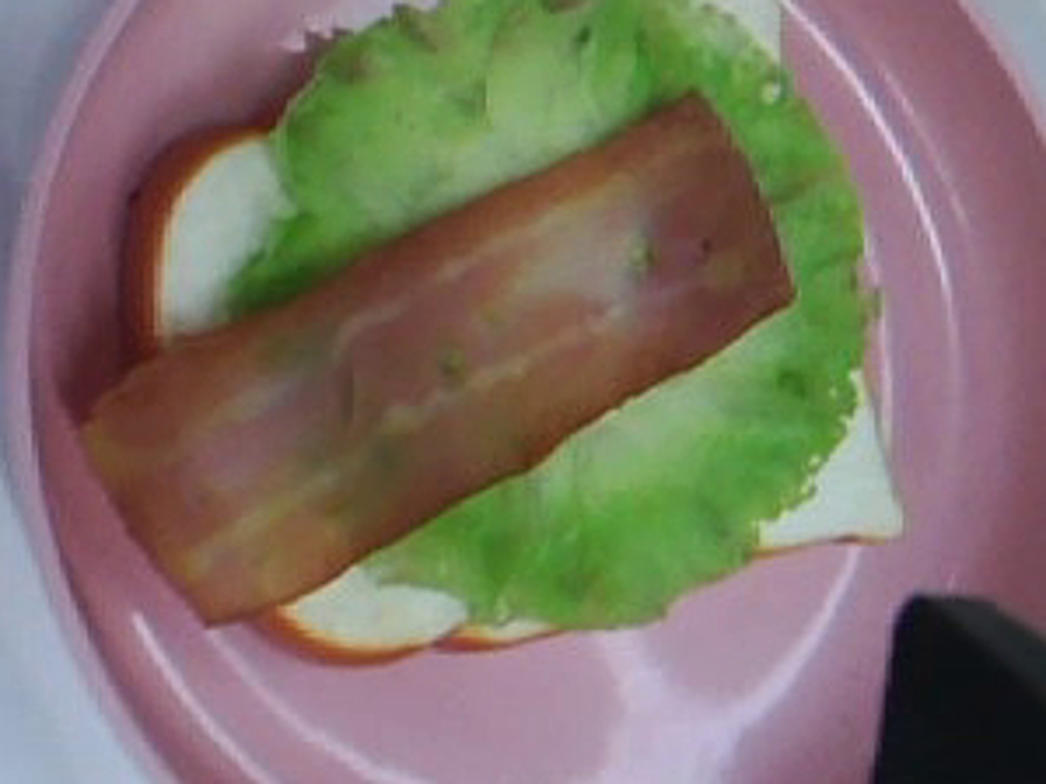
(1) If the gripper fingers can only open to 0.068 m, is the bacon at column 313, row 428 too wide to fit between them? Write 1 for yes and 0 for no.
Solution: 0
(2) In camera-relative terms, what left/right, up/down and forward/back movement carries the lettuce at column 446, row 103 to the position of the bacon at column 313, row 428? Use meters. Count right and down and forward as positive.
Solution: -0.02, 0.05, -0.02
